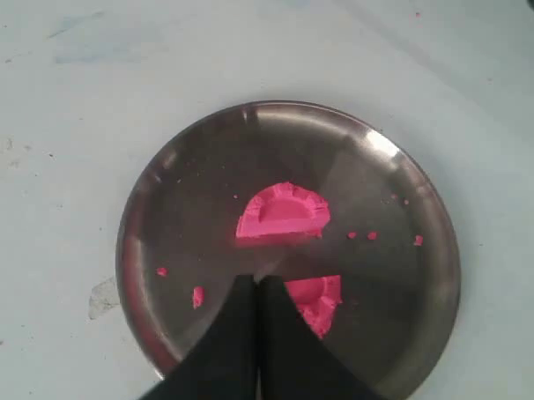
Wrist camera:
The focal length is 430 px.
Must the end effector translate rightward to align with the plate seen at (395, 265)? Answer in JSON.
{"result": true}

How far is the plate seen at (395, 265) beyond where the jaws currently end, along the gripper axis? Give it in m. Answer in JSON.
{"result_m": 0.201}

